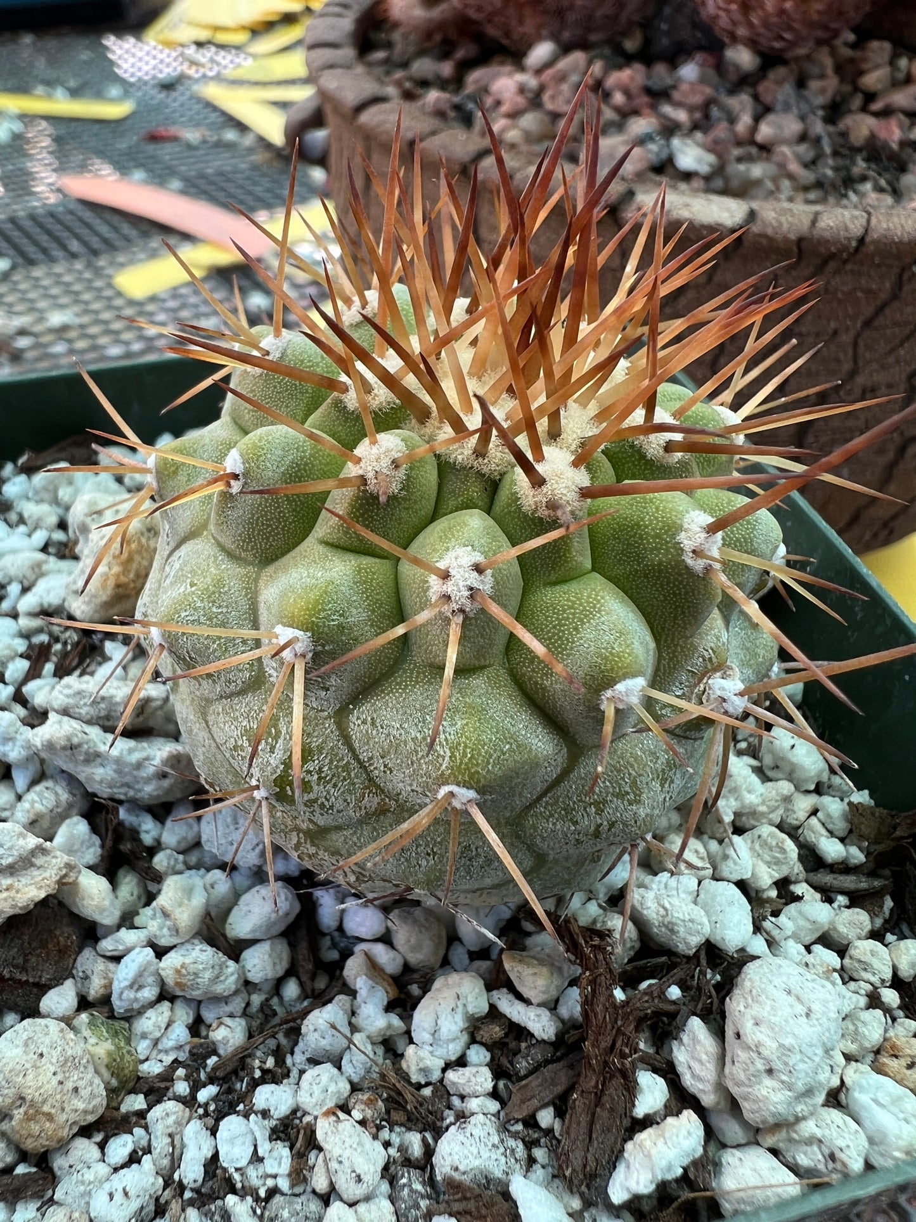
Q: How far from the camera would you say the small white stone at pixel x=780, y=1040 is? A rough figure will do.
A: ~0.13 m
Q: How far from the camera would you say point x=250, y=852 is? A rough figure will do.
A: ~0.15 m
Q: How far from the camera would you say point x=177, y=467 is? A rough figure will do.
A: ~0.13 m
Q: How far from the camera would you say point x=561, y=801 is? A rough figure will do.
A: ~0.12 m
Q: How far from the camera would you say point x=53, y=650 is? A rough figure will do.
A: ~0.18 m
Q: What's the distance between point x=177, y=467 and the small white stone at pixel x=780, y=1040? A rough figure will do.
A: ~0.08 m
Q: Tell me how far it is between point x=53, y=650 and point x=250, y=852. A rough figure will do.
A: ~0.04 m
